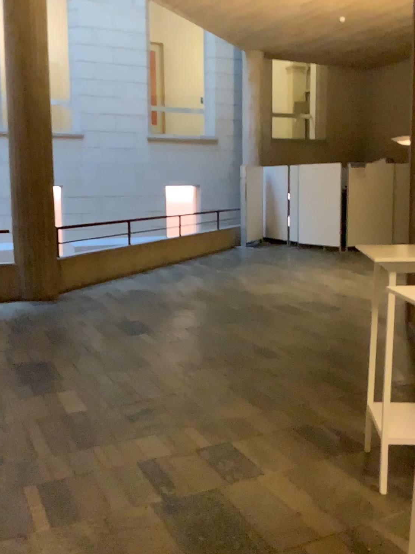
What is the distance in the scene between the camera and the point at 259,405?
13.4 ft

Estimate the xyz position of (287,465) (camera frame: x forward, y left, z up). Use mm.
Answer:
(3251, -424, -995)

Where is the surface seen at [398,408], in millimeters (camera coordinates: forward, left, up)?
(2713, -855, -588)

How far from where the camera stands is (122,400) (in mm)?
4254

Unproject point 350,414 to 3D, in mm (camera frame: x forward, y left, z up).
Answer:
(3923, -920, -883)

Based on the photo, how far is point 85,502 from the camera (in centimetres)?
295

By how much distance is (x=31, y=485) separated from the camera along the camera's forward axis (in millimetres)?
3129

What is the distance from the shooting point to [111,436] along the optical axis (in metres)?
3.66

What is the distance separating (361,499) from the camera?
2.90 m

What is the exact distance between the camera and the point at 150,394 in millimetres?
4355

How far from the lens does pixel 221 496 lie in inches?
117

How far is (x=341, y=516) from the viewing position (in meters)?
2.77
